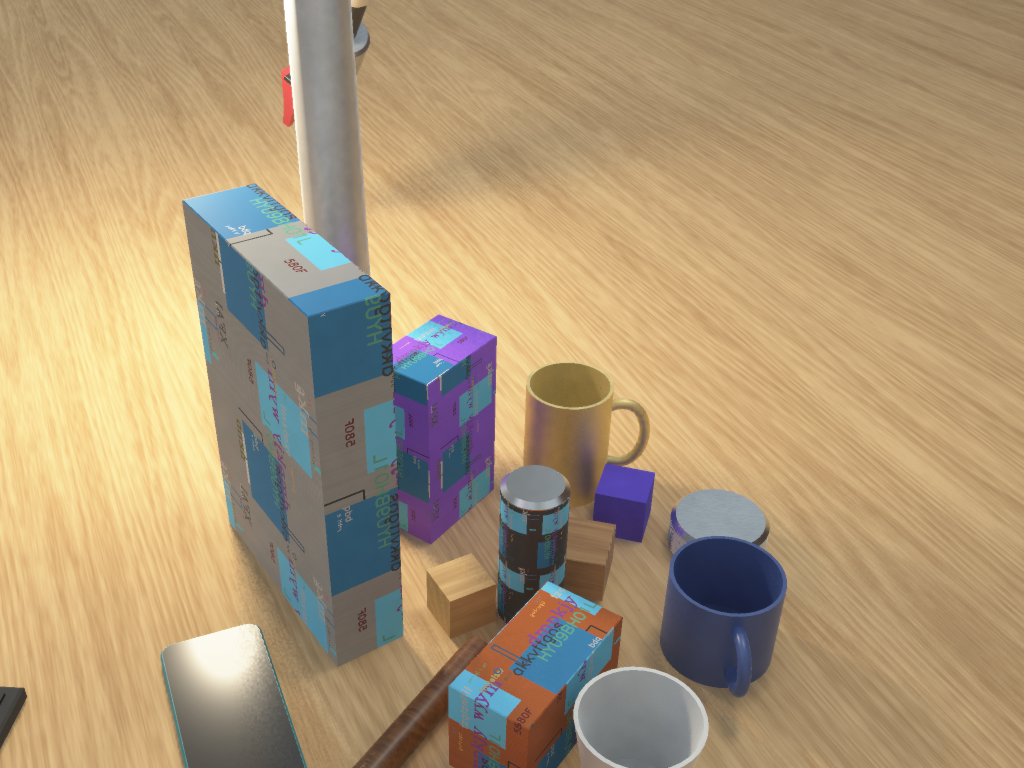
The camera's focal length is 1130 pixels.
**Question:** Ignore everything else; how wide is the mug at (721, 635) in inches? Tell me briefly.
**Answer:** To grasp the mug at (721, 635), the gripper must open about 3.3 inches.

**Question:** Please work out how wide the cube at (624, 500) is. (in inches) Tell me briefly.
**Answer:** In reality, the cube at (624, 500) is 1.9 inches wide.

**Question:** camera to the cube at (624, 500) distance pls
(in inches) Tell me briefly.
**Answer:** The range from the camera to the cube at (624, 500) is 38.4 inches.

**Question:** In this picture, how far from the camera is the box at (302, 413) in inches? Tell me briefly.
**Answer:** The box at (302, 413) has a depth from the camera of 29.8 inches.

